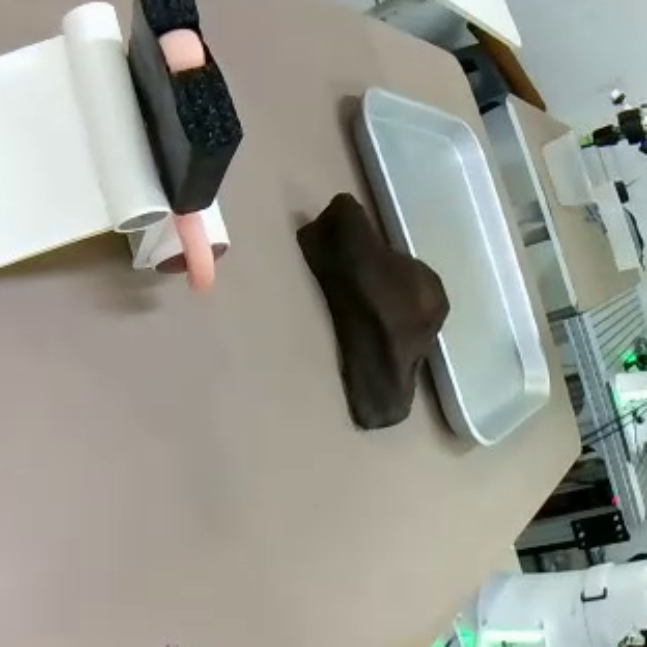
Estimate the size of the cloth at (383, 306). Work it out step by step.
Real size ≈ 16.4 cm
Edge pixels: (351, 198), (412, 401)
Size in the image = sqrt((412 - 351)^2 + (401 - 198)^2) = 212 px
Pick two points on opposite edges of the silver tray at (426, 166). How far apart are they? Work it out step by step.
Real size ≈ 36.4 cm
Edge pixels: (404, 98), (512, 429)
Size in the image = sqrt((512 - 404)^2 + (429 - 98)^2) = 348 px
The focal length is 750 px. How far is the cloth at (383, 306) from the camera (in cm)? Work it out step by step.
Distance from the camera = focal length * real size / size in the image = 750 * 16.4 / 212 = 58.0 cm
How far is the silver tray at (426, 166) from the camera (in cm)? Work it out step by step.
Distance from the camera = focal length * real size / size in the image = 750 * 36.4 / 348 = 78.4 cm
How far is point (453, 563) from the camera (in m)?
0.65
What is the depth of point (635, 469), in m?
1.95
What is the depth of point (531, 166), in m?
1.93
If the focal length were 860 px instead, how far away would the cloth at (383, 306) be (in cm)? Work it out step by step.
Distance from the camera = focal length * real size / size in the image = 860 * 16.4 / 212 = 66.5 cm
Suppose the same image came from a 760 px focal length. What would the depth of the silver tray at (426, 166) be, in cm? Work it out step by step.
Distance from the camera = focal length * real size / size in the image = 760 * 36.4 / 348 = 79.5 cm
